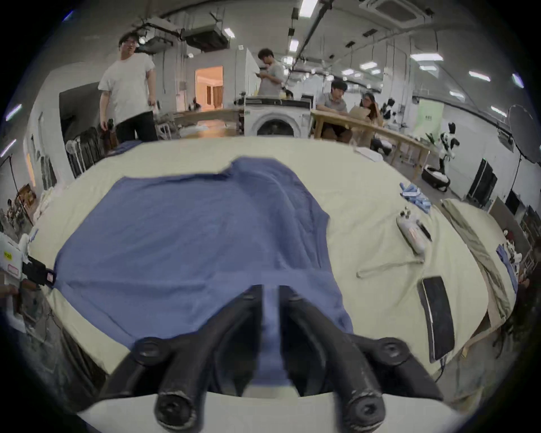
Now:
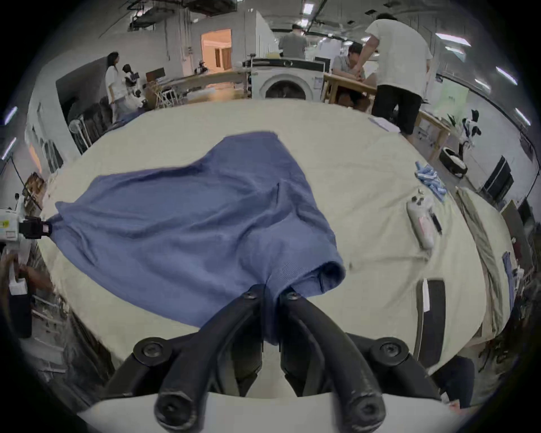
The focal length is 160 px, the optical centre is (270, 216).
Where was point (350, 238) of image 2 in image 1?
[352, 251]
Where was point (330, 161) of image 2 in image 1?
[325, 190]
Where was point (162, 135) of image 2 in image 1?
[165, 166]
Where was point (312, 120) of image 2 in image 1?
[304, 155]
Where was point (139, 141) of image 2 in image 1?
[141, 170]
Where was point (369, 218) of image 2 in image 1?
[365, 233]
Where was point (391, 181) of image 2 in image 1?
[380, 202]
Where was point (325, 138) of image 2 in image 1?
[317, 170]
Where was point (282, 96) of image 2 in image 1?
[272, 134]
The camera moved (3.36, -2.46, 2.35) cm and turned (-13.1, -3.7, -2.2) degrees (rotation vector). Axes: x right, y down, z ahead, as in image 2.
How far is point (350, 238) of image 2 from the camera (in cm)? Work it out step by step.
Same point in image 1: (352, 251)
Lens distortion: too large to triangulate
Depth by eye ≈ 22.8 cm
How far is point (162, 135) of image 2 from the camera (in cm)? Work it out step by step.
Same point in image 1: (165, 166)
Lens distortion: too large to triangulate
Depth by eye ≈ 46.0 cm
